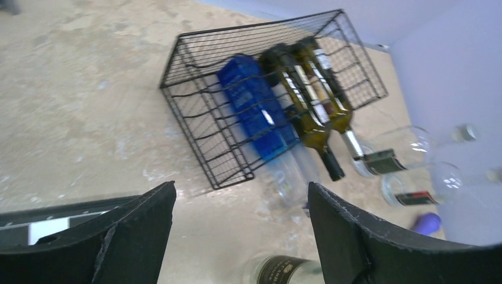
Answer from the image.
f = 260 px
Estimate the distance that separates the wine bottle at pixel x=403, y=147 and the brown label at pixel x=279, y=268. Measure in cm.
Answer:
about 36.0 cm
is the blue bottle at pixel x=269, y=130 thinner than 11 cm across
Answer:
yep
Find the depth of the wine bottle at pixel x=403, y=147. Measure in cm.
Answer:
about 52.0 cm
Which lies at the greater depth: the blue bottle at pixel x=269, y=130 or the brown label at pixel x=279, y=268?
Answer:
the blue bottle
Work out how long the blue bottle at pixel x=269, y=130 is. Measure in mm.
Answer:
about 182 mm
